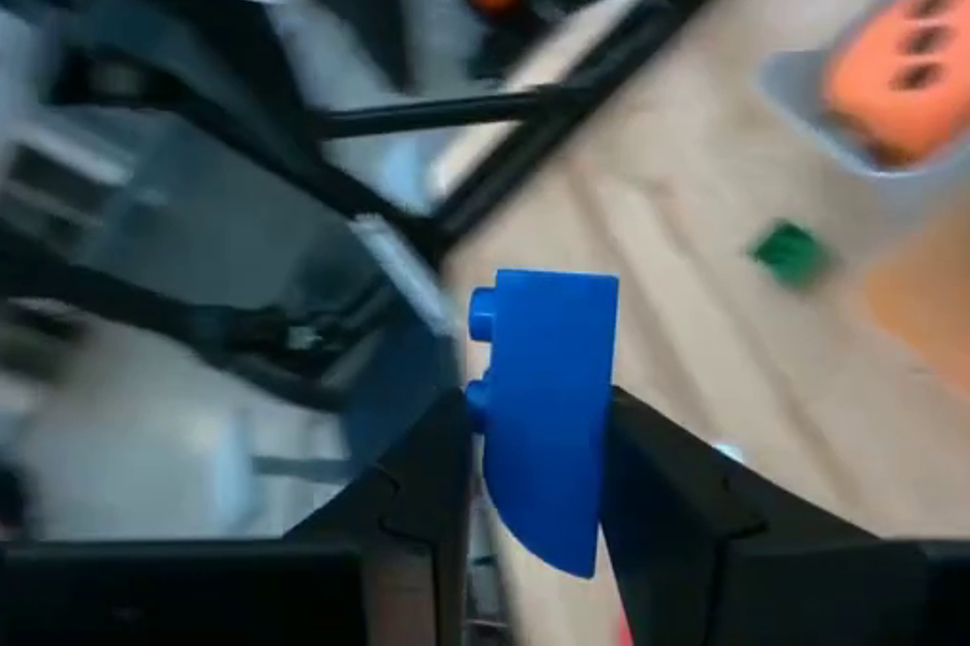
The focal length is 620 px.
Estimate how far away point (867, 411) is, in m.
0.311
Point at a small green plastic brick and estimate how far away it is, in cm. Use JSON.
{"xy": [787, 251], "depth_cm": 36.2}
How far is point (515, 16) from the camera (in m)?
2.449
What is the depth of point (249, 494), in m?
0.915
